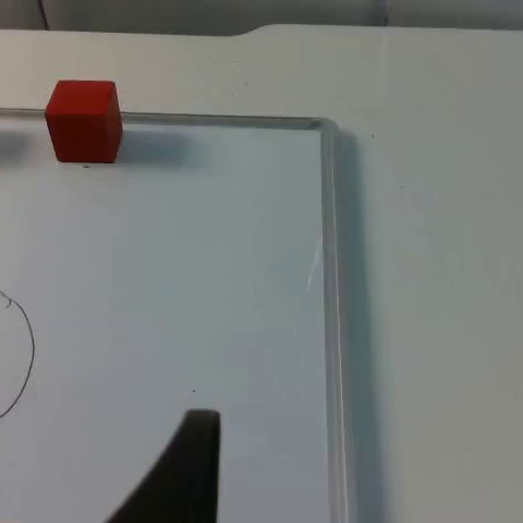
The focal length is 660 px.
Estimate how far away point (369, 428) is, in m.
0.409
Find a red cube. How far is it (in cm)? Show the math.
Position in the image: (84, 117)
Edge pixels: (83, 81), (83, 161)
Apparent size = 161 - 81 = 80 px
Physical size ≈ 6.6 cm
Depth = focal length * physical size / apparent size = 660 * 6.6 / 80 = 54.5 cm
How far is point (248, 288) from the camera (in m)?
0.480
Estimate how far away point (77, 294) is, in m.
0.476
